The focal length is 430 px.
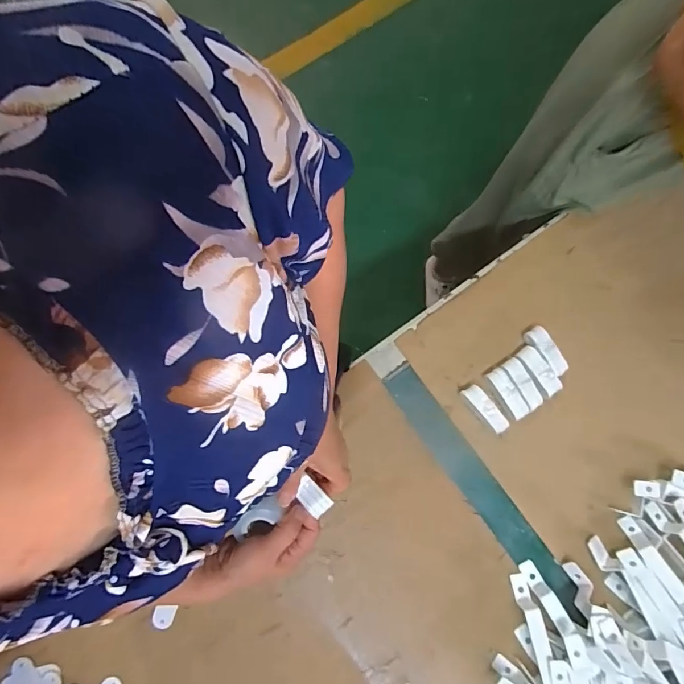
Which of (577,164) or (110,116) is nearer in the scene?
(110,116)

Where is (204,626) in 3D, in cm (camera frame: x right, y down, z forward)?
(-18.6, 38.6, 59.0)

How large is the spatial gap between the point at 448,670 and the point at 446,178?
1.432 metres

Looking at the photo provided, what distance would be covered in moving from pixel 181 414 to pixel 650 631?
683 millimetres

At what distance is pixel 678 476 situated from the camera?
2.001ft

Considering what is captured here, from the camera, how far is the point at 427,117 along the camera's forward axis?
1648 mm

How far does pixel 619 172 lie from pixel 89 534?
69.0 centimetres

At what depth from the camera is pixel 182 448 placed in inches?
8.30

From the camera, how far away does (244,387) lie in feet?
0.743

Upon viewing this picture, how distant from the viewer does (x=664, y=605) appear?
0.567 meters

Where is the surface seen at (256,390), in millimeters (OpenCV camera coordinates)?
(-46, 26, 235)

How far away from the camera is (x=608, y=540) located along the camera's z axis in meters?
0.616

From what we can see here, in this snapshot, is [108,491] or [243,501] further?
[243,501]

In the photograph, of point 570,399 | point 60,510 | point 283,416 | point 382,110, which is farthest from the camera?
point 382,110

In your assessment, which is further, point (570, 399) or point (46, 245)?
point (570, 399)

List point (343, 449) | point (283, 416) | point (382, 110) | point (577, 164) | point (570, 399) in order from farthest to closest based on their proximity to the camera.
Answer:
point (382, 110), point (570, 399), point (577, 164), point (343, 449), point (283, 416)

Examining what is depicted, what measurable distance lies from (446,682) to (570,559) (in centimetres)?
23.5

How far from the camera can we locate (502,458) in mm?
693

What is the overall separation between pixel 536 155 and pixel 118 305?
2.381 ft

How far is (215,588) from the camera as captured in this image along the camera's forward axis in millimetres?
428

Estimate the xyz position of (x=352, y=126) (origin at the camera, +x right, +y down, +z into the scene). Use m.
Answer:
(0.042, -0.852, 1.721)

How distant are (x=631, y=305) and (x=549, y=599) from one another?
447 mm

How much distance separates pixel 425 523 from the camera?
617mm
